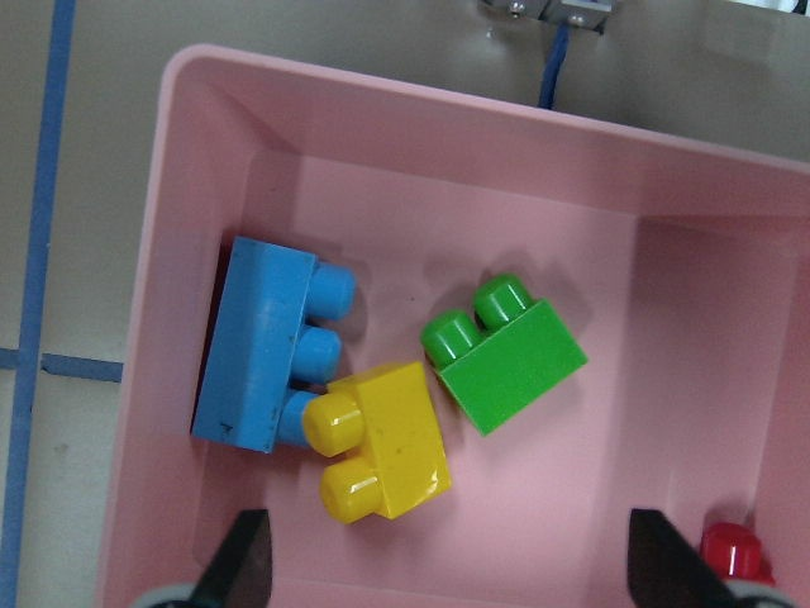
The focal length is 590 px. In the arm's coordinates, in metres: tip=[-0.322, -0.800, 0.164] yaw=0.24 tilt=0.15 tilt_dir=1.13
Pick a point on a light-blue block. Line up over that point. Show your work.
Light-blue block: pixel (266, 347)
Spot straight below the gripper: (415, 431)
Gap right in the image ≈ -0.067 m
Gap up in the image ≈ 0.040 m
Image right, in the arm's axes = (cos(yaw), sin(yaw)) = (cos(0.24), sin(0.24)) = (0.971, 0.238)
Image up, in the arm's axes = (-sin(yaw), cos(yaw)) = (-0.238, 0.971)
Move = gap right * image right + gap up * image up = -0.067 * (0.971, 0.238) + 0.040 * (-0.238, 0.971) = (-0.075, 0.023) m
Goal = tip + move = (-0.322, -0.800) + (-0.075, 0.023) = (-0.397, -0.777) m
Length of the move = sqrt((-0.075)^2 + 0.023^2) = 0.078 m
Lined up to begin with (within 0.02 m)? 0.078 >= 0.02, so no
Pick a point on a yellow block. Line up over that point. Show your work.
Yellow block: pixel (375, 414)
Spot straight below the gripper: (415, 431)
Gap right in the image ≈ -0.018 m
Gap up in the image ≈ 0.010 m
Image right, in the arm's axes = (cos(yaw), sin(yaw)) = (cos(0.24), sin(0.24)) = (0.971, 0.238)
Image up, in the arm's axes = (-sin(yaw), cos(yaw)) = (-0.238, 0.971)
Move = gap right * image right + gap up * image up = -0.018 * (0.971, 0.238) + 0.010 * (-0.238, 0.971) = (-0.020, 0.005) m
Goal = tip + move = (-0.322, -0.800) + (-0.020, 0.005) = (-0.342, -0.795) m
Length of the move = sqrt((-0.020)^2 + 0.005^2) = 0.021 m
Lined up to begin with (within 0.02 m)? 0.021 >= 0.02, so no
